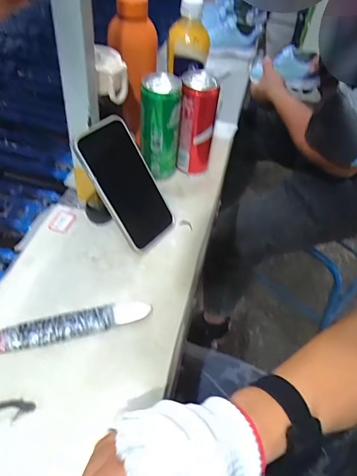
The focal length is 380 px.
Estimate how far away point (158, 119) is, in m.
0.54
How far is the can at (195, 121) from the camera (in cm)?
58.1
